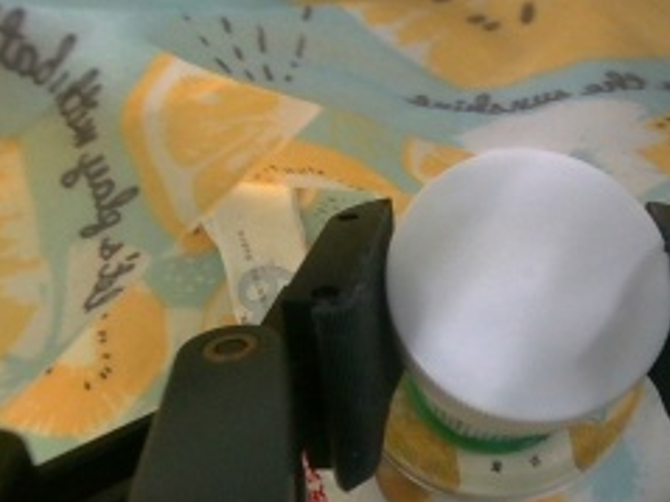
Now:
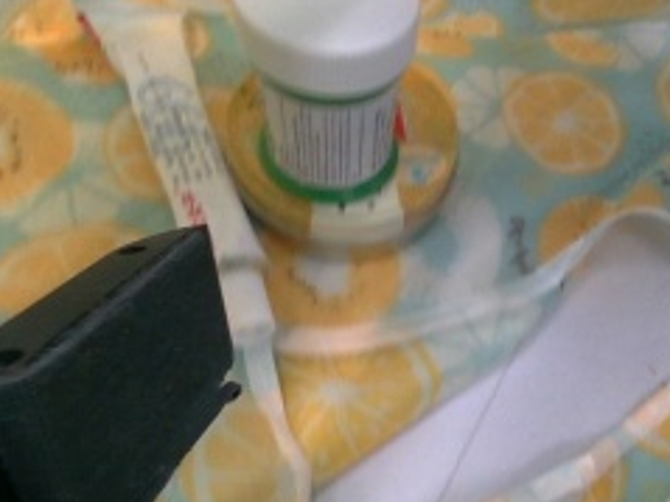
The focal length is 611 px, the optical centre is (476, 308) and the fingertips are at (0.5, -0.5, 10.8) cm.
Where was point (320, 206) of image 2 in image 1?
[472, 457]
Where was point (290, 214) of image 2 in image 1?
[434, 459]
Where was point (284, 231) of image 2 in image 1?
[425, 482]
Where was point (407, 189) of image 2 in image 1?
[582, 429]
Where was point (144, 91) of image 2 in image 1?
[246, 284]
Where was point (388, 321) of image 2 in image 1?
out of view
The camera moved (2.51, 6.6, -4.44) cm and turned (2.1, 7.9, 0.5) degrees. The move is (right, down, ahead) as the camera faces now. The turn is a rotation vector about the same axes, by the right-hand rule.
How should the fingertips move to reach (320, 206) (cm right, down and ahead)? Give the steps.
Same point in image 1: (472, 457)
Lens distortion: small
Corrected for the turn = (472, 457) rotated by (-2.1, -7.9, -0.5) degrees = (388, 483)
Shift in y = 483 - 206 = 277 px
Pixels from centre = 483 - 308 = 175 px
Depth = (focal length * move down - pixels from centre * move ahead) / shift = (611 * 6.6 - 175 * (-4.44)) / 277 = (4032.6 - (-777)) / 277 = 4809.6 / 277 = 17.4 cm
Right of the camera = (x - centre x) * depth / focal length = (320 - 476) * 17.4 / 611 = -4.4 cm
Down from the camera = (y - centre y) * depth / focal length = (206 - 308) * 17.4 / 611 = -2.9 cm
Offset = (right, down, depth) - fingertips = (-4.4, -2.9, 17.4) - (0.5, -0.5, 10.8) = (-4.9, -2.4, 6.6) cm
Between the fingers? no
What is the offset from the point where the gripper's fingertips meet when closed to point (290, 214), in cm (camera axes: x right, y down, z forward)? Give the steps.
Same point in image 1: (434, 459)
Lens distortion: small
Corrected for the turn = (434, 459) rotated by (-2.1, -7.9, -0.5) degrees = (349, 487)
Shift in y = 487 - 214 = 273 px
Pixels from centre = 487 - 308 = 179 px
Depth = (focal length * move down - pixels from centre * move ahead) / shift = (611 * 6.6 - 179 * (-4.44)) / 273 = (4032.6 - (-794.76)) / 273 = 4827.36 / 273 = 17.7 cm
Right of the camera = (x - centre x) * depth / focal length = (290 - 476) * 17.7 / 611 = -5.4 cm
Down from the camera = (y - centre y) * depth / focal length = (214 - 308) * 17.7 / 611 = -2.7 cm
Offset = (right, down, depth) - fingertips = (-5.4, -2.7, 17.7) - (0.5, -0.5, 10.8) = (-5.9, -2.2, 6.9) cm
Between the fingers? no
